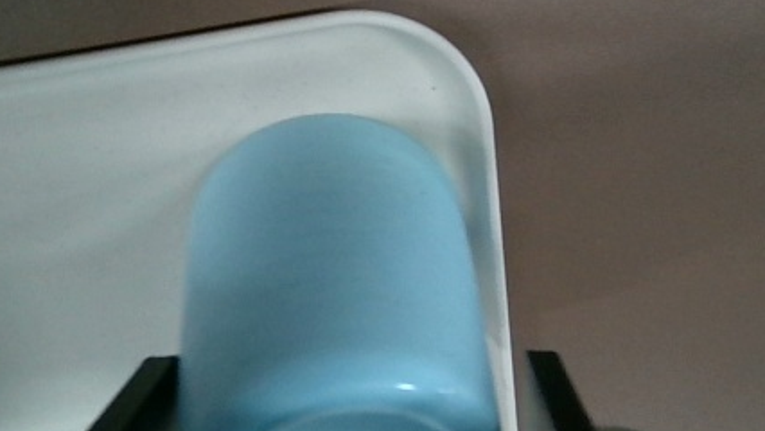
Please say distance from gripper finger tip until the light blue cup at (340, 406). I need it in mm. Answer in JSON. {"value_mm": 57}
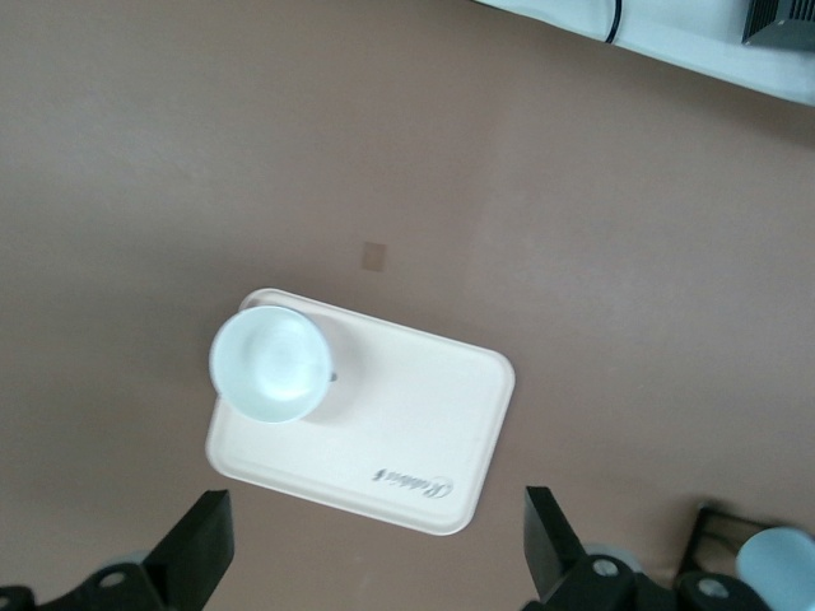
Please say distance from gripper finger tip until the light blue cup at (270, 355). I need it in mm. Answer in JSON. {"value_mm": 391}
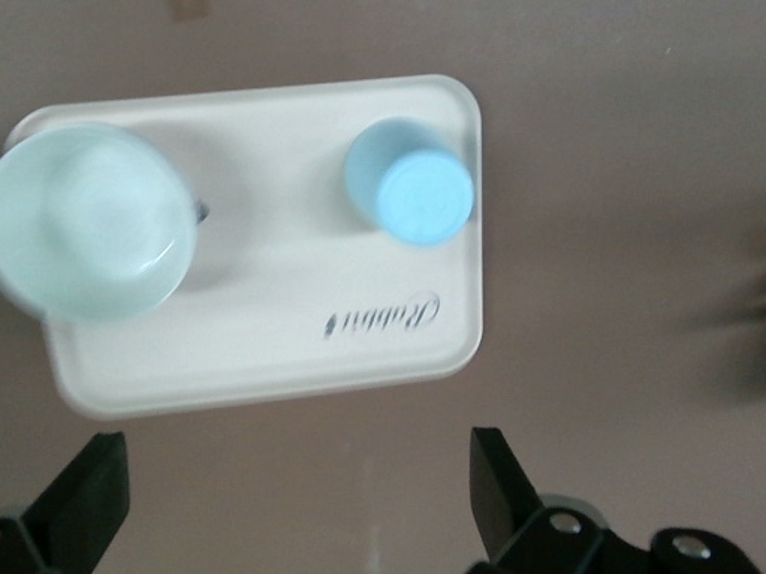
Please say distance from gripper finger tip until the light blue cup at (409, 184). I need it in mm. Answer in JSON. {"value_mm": 177}
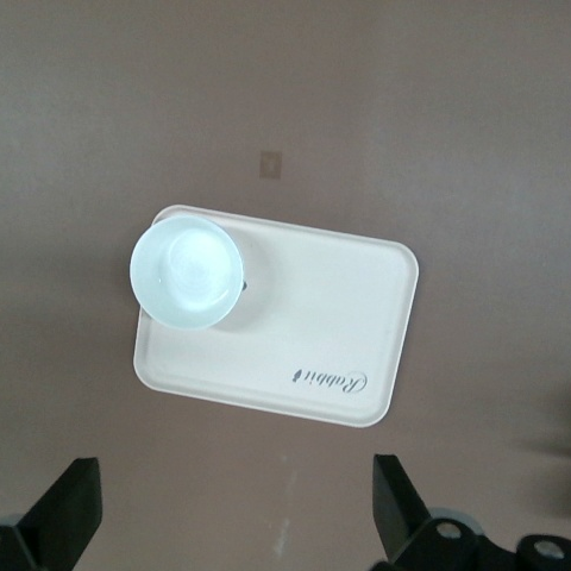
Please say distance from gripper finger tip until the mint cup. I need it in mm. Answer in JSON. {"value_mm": 374}
